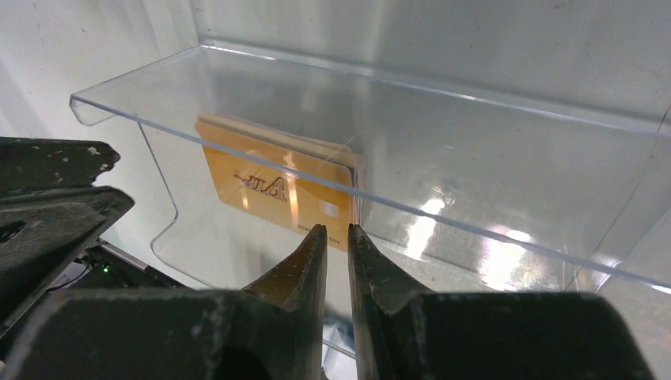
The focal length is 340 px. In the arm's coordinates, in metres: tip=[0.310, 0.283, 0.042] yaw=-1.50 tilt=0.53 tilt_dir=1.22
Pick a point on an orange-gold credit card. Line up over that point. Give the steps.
Orange-gold credit card: at (299, 195)
Where the gripper would land: (346, 218)
Offset right in the image ≈ -0.025 m
Offset up in the image ≈ 0.004 m
Image right, in the arm's axes = (cos(yaw), sin(yaw)) = (cos(-1.50), sin(-1.50)) = (0.071, -0.997)
Image up, in the arm's axes = (-sin(yaw), cos(yaw)) = (0.997, 0.071)
Move = offset right × image right + offset up × image up = -0.025 × (0.071, -0.997) + 0.004 × (0.997, 0.071) = (0.002, 0.025) m
Goal = tip + move = (0.310, 0.283) + (0.002, 0.025) = (0.312, 0.308) m
Length of the move = √(0.002² + 0.025²) = 0.025 m
Lined up already (within 0.02 m)? 0.025 ≥ 0.02, so no
